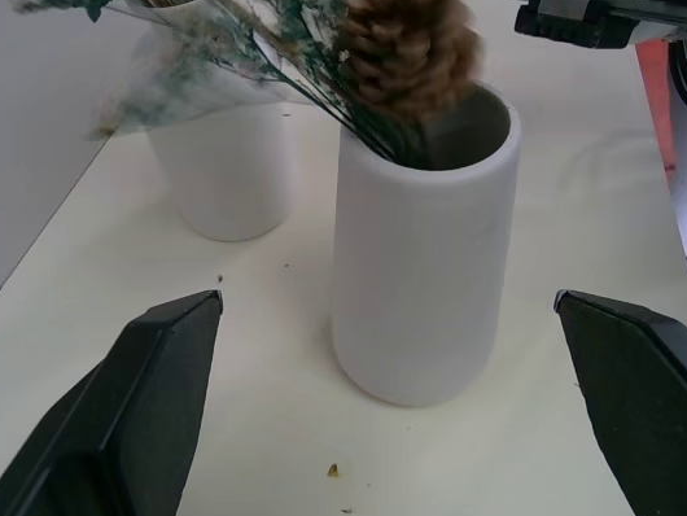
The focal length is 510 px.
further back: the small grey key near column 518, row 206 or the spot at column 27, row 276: No small grey key in this image.
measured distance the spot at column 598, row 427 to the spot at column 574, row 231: 9.4 inches.
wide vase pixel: column 423, row 266
